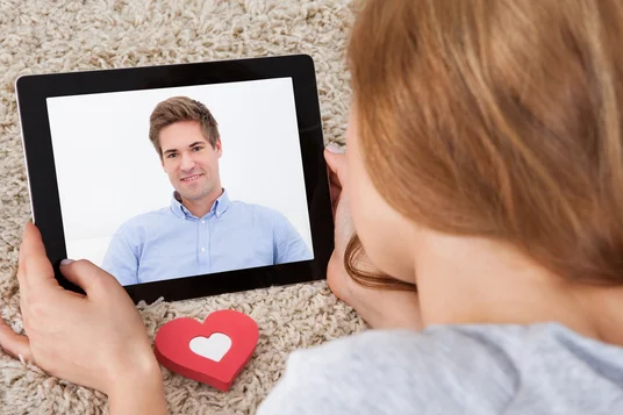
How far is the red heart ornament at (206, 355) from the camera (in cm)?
69.3
